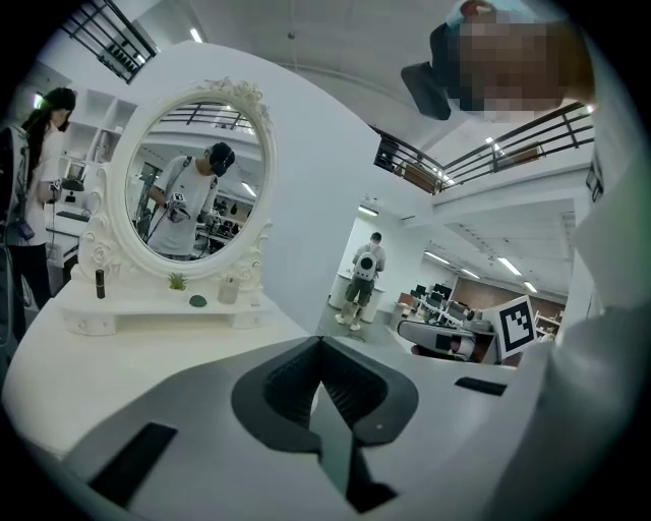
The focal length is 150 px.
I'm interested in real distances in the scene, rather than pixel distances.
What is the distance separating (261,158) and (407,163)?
10.181 ft

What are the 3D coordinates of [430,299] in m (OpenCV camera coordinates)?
(3.466, 1.279, 4.301)

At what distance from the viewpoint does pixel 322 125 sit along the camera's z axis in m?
0.787

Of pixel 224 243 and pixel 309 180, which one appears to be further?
pixel 309 180

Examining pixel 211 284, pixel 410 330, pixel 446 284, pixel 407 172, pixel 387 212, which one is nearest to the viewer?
pixel 410 330

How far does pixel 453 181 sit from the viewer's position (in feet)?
7.907

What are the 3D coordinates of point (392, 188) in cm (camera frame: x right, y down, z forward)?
(118.2, -123.3, 238.1)

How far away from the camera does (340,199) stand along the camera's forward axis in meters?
0.880

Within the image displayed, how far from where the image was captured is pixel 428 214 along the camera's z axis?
2.458 meters

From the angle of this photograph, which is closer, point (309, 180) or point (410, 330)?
point (410, 330)

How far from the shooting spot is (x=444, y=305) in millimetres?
3936

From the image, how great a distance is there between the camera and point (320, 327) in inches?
88.81

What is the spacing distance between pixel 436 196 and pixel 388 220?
4.193 ft

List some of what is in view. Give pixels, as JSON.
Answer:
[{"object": "low ledge", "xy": [153, 304]}]

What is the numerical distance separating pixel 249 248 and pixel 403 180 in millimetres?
2787

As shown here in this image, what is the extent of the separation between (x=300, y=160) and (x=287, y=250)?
526mm

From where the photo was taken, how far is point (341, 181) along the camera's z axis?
86.4 centimetres

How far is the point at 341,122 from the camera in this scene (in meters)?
0.812
